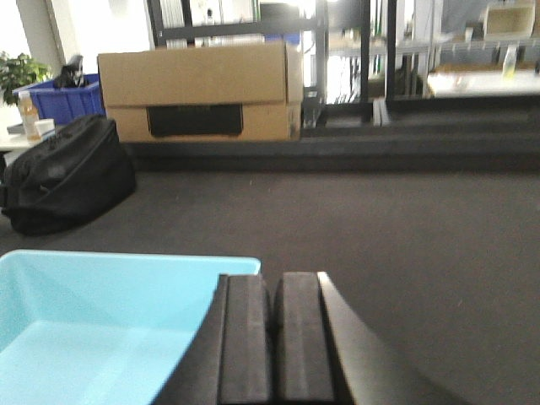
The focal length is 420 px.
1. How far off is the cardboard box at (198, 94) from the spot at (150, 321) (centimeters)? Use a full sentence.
Going straight from the spot at (150, 321) to the cardboard box at (198, 94) covers 61.5 cm.
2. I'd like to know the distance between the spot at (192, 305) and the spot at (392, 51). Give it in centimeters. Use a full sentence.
In the real scene, the spot at (192, 305) and the spot at (392, 51) are separated by 158.8 cm, point to point.
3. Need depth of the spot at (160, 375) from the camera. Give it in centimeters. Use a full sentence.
In camera coordinates, the spot at (160, 375) has a depth of 43.9 cm.
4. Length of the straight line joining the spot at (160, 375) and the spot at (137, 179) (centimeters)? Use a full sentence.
The spot at (160, 375) and the spot at (137, 179) are 66.9 cm apart.
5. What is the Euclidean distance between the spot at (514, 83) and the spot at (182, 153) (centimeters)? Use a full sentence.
The estimated distance from the spot at (182, 153) to the spot at (514, 83) is 160.4 cm.
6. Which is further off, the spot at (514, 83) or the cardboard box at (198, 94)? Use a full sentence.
Of the spot at (514, 83) and the cardboard box at (198, 94), the one sitting further away is the spot at (514, 83).
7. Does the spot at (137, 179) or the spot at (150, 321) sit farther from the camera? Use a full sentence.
In this photo, of the spot at (137, 179) and the spot at (150, 321), the more distant one is the spot at (137, 179).
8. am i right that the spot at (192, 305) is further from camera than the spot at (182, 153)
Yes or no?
no
